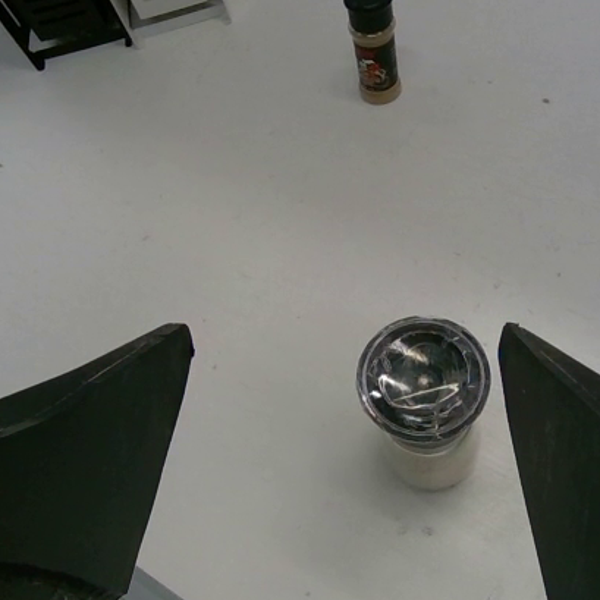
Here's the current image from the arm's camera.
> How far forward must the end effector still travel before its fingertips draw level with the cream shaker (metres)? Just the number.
0.042
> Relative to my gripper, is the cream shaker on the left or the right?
right
